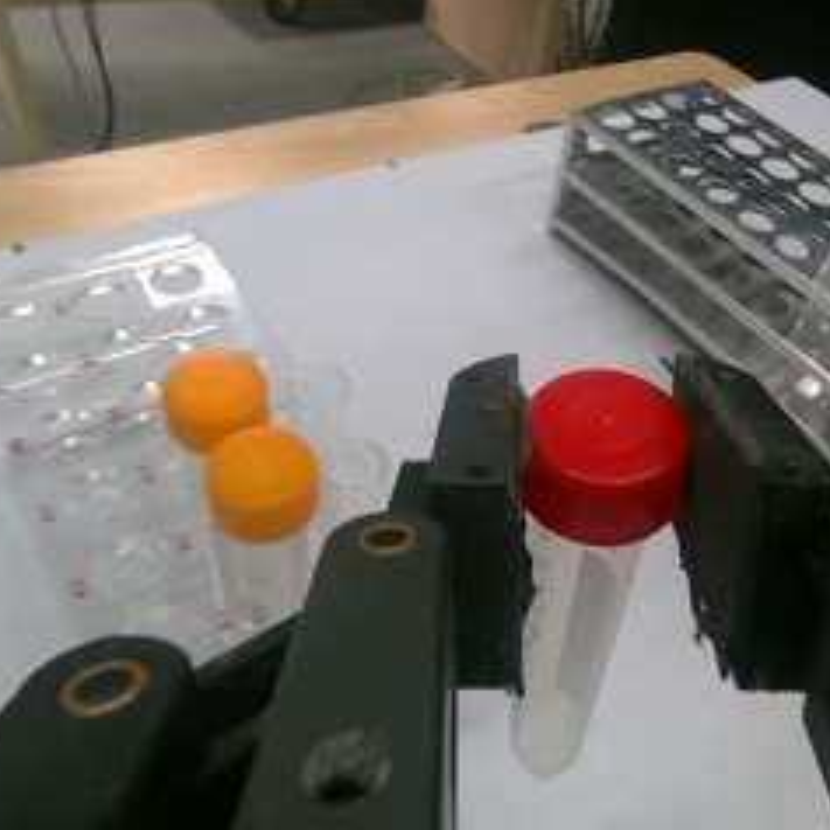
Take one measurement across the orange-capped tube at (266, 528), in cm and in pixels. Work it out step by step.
True size: about 1.6 cm
Opposite edges: (218, 528), (306, 528)
Size in pixels = 306 - 218 = 88 px
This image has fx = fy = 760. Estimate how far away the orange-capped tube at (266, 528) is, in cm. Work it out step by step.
Depth = focal length * true size / size in pixels = 760 * 1.6 / 88 = 13.8 cm
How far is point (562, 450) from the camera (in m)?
0.10
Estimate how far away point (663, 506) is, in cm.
9.8
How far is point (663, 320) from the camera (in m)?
0.39
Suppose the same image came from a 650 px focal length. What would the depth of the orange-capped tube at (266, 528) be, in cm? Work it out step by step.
Depth = focal length * true size / size in pixels = 650 * 1.6 / 88 = 11.8 cm
